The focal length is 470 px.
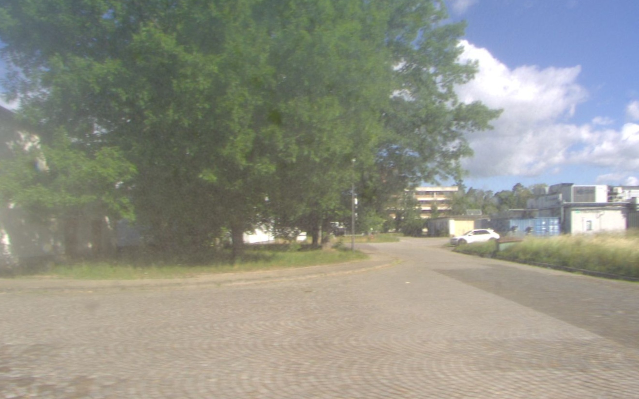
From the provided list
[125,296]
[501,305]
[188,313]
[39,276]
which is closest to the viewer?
[188,313]

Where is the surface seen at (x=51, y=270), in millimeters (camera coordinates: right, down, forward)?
(-8566, 2198, 15259)

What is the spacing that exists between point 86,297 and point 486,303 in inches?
372

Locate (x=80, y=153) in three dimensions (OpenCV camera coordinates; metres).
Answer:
(-7.20, -1.32, 14.64)

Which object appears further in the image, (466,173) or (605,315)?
(466,173)

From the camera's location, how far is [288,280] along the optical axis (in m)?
15.8

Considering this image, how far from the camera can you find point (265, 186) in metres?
16.2

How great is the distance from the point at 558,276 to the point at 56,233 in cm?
1942

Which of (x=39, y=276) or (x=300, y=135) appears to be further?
(x=300, y=135)

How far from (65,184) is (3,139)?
4.52 metres

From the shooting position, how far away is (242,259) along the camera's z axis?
18.4 meters

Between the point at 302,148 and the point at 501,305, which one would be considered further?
the point at 302,148

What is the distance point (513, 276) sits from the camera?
16088 mm

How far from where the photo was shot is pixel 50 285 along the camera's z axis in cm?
1337

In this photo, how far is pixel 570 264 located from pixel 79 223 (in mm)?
21314

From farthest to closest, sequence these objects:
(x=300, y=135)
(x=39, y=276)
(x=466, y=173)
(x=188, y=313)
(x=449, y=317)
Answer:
(x=466, y=173)
(x=300, y=135)
(x=39, y=276)
(x=188, y=313)
(x=449, y=317)

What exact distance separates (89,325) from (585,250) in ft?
63.0

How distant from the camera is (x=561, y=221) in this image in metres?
45.2

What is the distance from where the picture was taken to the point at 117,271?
50.4 feet

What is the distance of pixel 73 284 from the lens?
13.7 meters

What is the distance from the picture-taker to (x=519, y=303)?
10000mm

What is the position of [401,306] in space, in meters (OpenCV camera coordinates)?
(1.68, 2.11, 9.52)

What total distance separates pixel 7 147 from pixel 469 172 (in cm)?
2376
